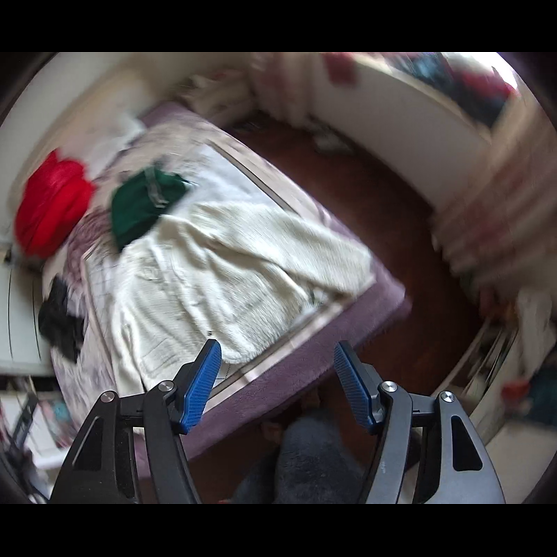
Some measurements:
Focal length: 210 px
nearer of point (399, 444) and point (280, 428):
point (399, 444)
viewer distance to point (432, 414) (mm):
61
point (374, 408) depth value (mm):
69
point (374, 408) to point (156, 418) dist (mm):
83
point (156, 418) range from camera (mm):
60
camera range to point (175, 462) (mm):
44
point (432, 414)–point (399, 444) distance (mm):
26
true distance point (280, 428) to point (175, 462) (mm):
1352
